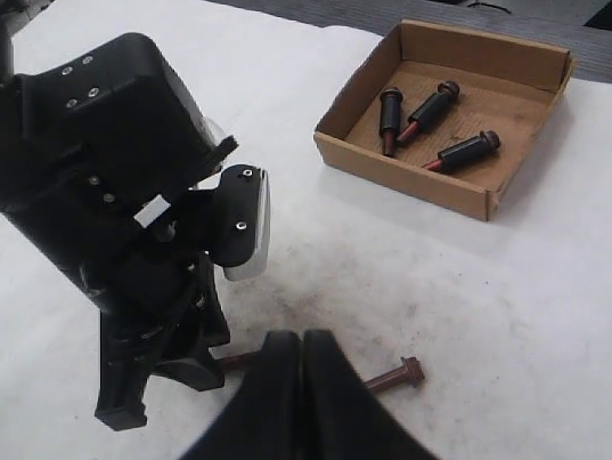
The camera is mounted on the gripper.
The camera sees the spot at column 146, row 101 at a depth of 25 centimeters.
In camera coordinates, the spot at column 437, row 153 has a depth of 47 centimeters.
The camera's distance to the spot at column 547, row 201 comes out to 43 centimeters.
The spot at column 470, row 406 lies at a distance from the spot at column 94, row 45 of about 60 centimeters.
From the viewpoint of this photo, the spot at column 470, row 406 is 36 centimeters away.
